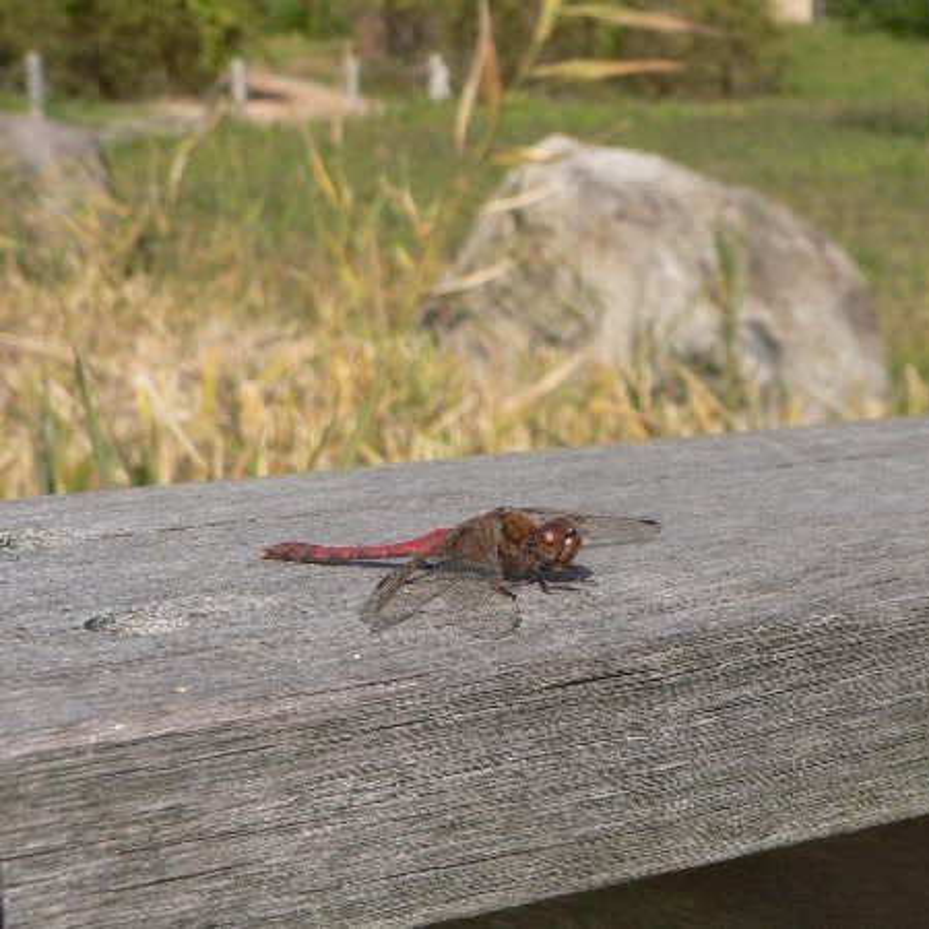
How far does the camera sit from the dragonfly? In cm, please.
25 centimetres
